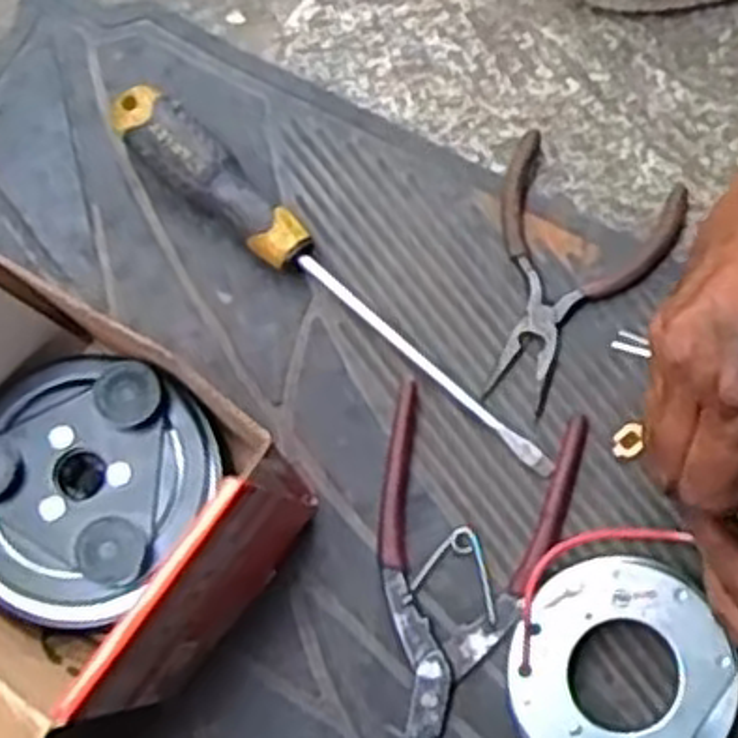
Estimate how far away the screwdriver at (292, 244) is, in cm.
52.7
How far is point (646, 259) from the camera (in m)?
0.522
